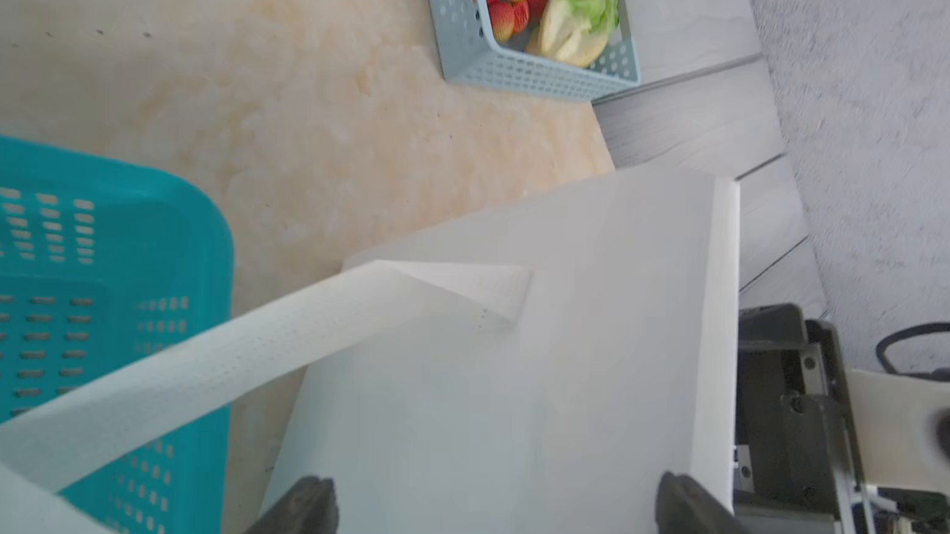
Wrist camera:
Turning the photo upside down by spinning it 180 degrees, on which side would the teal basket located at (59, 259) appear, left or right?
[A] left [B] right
B

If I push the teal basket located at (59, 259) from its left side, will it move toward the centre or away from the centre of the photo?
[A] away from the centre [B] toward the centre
B

